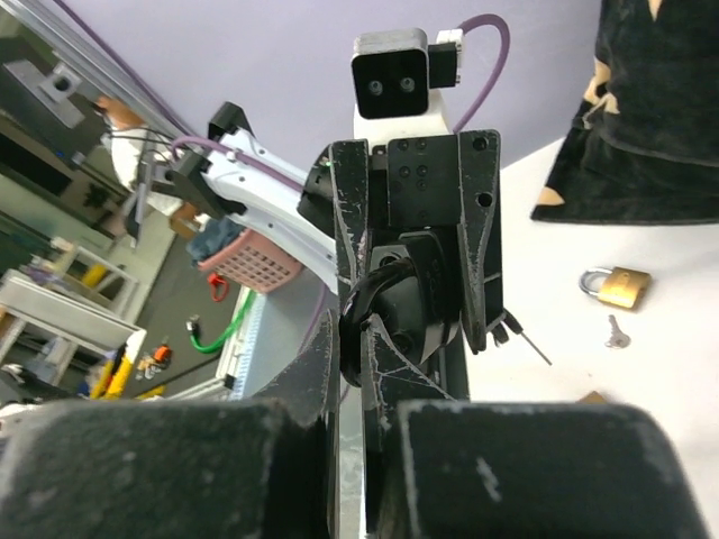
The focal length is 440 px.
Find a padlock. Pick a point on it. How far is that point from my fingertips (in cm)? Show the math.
Where the fingertips would meet: pixel (354, 320), depth ≈ 14.9 cm
Padlock: pixel (622, 286), depth ≈ 50.1 cm
Ahead = object depth - fingertip depth = 50.1 - 14.9 = 35.2 cm
Right of the fingertips ≈ 30.5 cm
Down from the fingertips ≈ 0.2 cm
Distance = √(ahead² + right² + down²) = √(35.2² + 30.5² + 0.2²) = 46.6 cm
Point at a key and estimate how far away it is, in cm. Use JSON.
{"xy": [620, 339], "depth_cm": 48.5}
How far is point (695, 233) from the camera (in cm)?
49.7
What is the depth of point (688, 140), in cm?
43.4
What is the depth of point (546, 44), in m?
0.663
